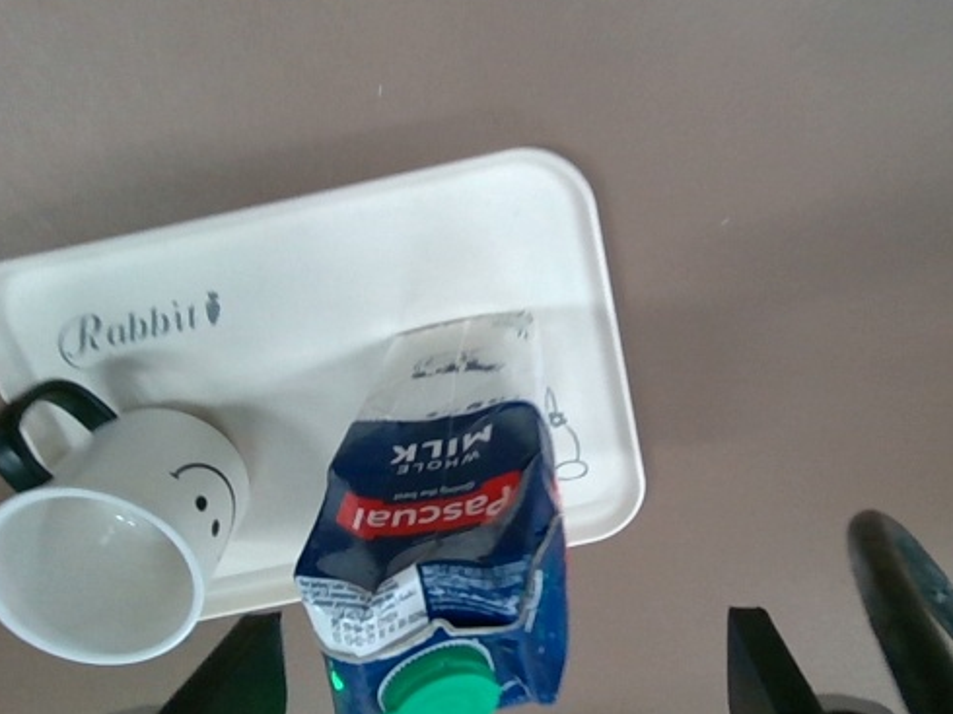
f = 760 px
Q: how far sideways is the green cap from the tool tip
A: 2.0 centimeters to the left
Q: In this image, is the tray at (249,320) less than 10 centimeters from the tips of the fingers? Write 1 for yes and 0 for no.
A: 0
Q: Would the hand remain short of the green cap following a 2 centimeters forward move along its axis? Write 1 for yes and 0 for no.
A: 1
